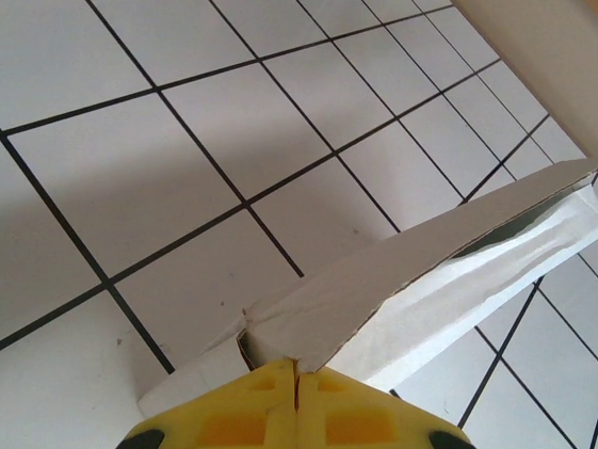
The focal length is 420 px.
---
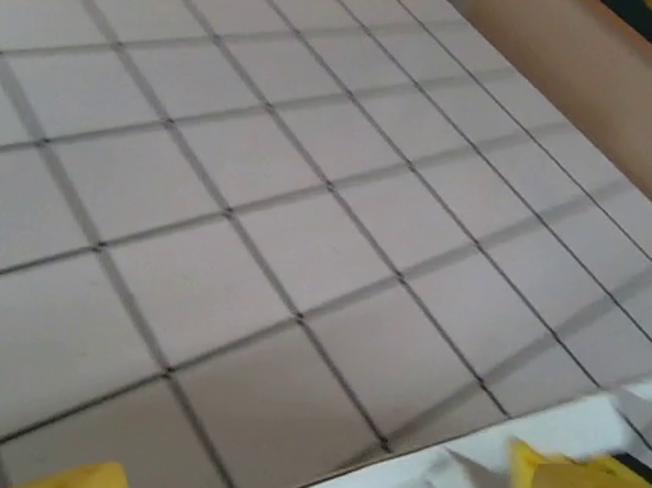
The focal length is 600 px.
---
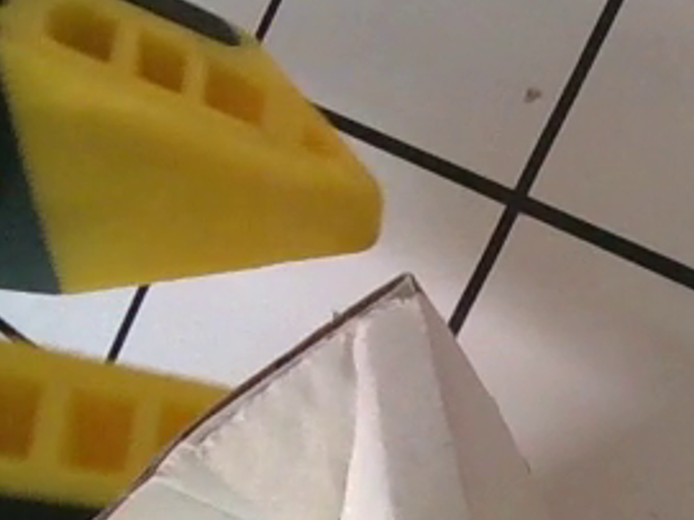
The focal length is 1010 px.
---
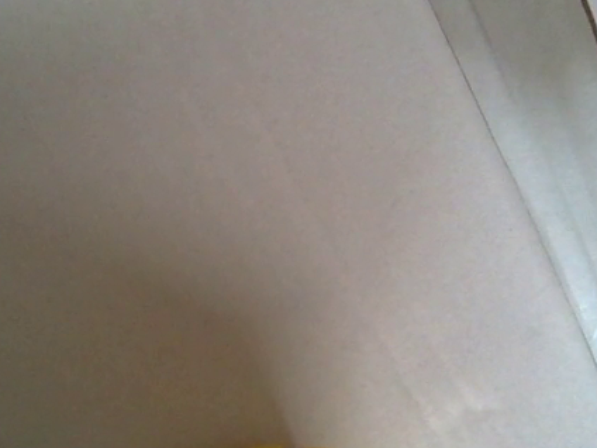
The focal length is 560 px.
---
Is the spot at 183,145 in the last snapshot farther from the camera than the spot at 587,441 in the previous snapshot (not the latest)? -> no
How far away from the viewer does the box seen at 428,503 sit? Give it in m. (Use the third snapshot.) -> 0.092
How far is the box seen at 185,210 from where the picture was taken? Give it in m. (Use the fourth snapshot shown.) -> 0.086
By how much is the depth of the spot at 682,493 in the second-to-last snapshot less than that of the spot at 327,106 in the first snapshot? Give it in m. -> 0.169
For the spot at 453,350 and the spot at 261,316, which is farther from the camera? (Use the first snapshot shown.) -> spot at 453,350
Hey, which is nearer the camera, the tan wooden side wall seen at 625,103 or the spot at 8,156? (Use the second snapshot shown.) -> spot at 8,156
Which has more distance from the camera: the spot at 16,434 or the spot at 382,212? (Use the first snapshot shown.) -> spot at 382,212
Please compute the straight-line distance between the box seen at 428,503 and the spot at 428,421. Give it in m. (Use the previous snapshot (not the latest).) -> 0.008
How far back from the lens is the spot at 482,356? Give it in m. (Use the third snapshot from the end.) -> 0.449
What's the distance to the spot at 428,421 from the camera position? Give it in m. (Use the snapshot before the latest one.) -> 0.094
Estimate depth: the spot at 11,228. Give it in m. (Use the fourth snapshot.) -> 0.078
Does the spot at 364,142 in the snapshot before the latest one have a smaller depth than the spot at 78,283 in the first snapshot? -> no
